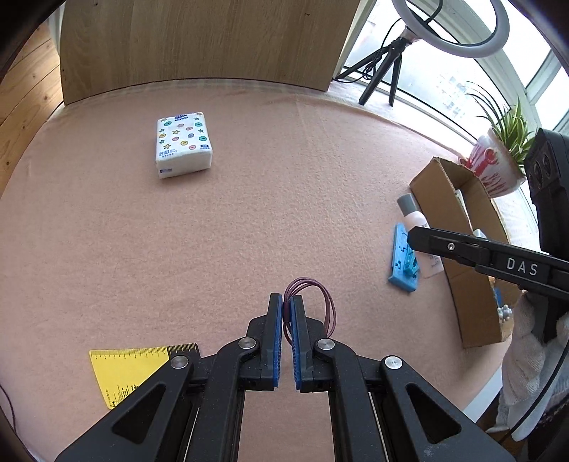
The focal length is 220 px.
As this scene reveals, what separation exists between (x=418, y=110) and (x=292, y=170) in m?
0.648

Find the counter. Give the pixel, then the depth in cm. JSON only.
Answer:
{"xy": [249, 213], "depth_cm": 20.7}

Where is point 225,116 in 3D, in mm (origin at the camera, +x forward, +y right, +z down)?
(263, -83, -173)

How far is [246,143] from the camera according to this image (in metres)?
0.248

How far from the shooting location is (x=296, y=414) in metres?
0.138

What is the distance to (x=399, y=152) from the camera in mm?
344

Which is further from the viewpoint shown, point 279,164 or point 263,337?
point 279,164

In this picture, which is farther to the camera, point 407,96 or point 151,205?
point 407,96

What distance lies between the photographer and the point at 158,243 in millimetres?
171

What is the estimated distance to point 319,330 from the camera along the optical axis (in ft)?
0.288

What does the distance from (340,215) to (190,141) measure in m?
0.179

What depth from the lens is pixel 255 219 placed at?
8.10 inches

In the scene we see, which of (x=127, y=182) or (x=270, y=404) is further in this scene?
(x=127, y=182)

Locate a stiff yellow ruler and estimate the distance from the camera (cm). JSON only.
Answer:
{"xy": [128, 373], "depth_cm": 11.5}

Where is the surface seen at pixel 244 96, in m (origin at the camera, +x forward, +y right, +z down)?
(0.297, -0.065, -0.232)

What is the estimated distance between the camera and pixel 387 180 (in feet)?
0.954

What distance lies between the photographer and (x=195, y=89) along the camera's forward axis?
0.283m

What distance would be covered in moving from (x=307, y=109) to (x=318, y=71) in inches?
4.59
